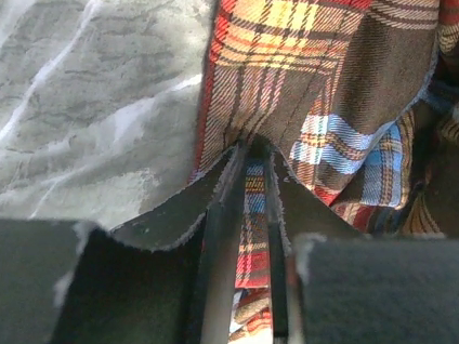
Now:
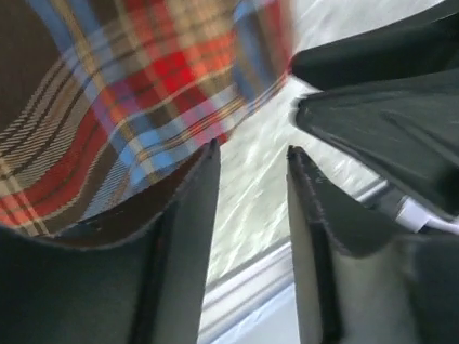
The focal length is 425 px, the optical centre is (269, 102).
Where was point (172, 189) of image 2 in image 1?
on the gripper
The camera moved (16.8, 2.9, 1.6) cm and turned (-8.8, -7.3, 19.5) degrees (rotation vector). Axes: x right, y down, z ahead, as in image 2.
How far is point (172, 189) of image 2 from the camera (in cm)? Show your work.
Same point in image 1: it moves with the camera, so can't triangulate
Depth: about 10.9 cm
